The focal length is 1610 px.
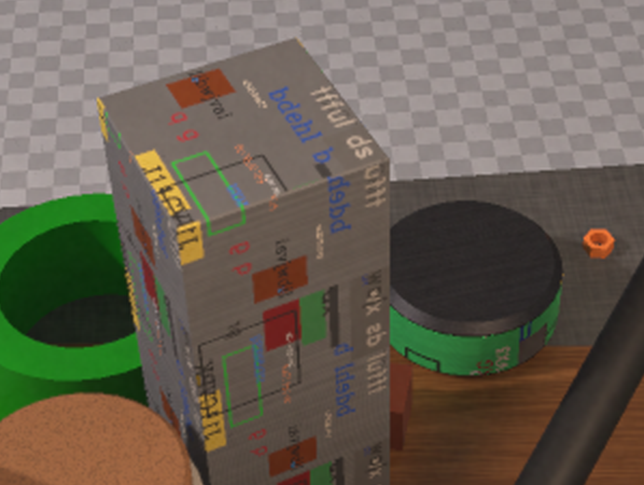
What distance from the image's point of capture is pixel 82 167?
1789 mm

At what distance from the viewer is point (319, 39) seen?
6.362ft

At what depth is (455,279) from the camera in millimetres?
712

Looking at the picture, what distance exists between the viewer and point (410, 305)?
2.302 ft

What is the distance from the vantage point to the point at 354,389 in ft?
1.933

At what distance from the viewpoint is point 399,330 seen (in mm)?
712

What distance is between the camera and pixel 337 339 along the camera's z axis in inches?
22.29
